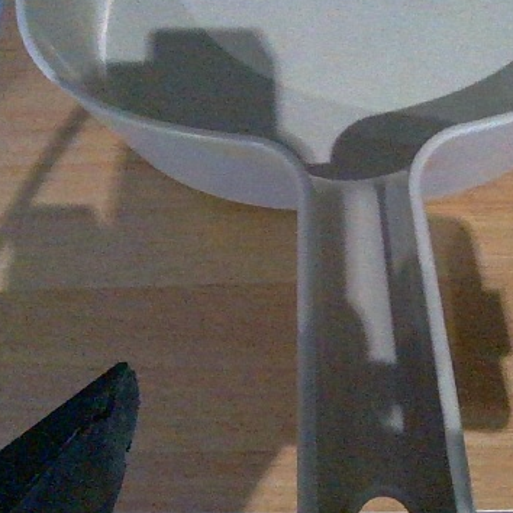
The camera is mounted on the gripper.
[INFO] tip-to-dustpan at 331,29 offset (centimetres; use signs: + is left and down and forward): 0, -4, 17
